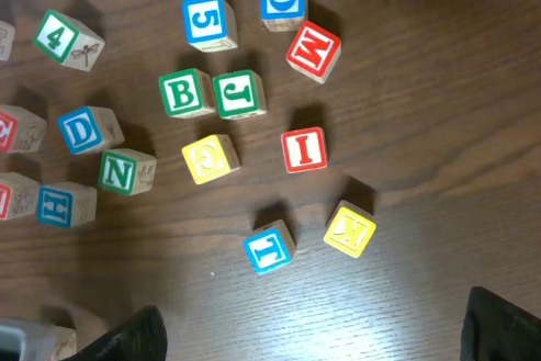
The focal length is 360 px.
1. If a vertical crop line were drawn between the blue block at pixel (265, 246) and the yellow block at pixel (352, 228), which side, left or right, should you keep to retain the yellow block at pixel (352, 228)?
right
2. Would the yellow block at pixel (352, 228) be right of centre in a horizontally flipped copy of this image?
no
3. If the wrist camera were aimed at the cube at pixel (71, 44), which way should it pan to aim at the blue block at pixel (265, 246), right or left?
right
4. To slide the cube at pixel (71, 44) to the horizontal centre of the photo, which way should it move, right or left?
right
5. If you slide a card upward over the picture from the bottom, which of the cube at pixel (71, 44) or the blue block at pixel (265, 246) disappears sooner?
the blue block
